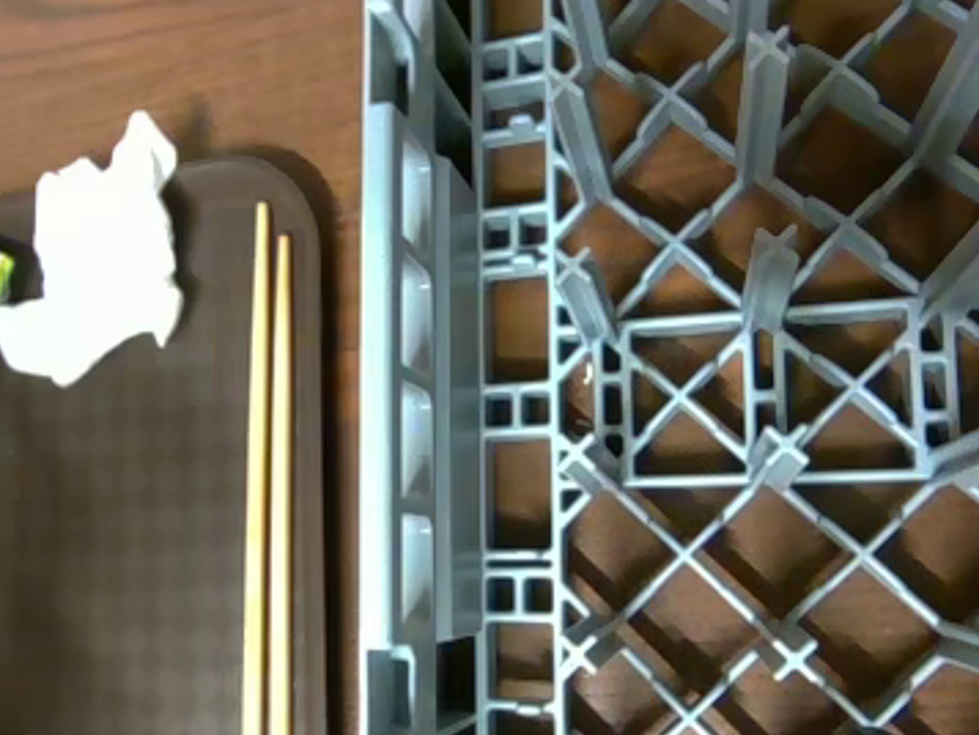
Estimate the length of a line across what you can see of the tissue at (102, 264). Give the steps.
True span ≈ 12.2 cm
Opposite edges: (59, 385), (153, 125)
Span in the image = sqrt((153 - 59)^2 + (385 - 125)^2) = 276 px
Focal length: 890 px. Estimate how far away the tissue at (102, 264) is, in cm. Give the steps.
Distance from the camera = focal length * true span / span in the image = 890 * 12.2 / 276 = 39.3 cm
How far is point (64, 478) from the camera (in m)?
0.405
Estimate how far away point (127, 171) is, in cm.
37.4
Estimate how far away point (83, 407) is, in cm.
40.5
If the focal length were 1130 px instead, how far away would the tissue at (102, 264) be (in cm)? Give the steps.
Distance from the camera = focal length * true span / span in the image = 1130 * 12.2 / 276 = 49.9 cm
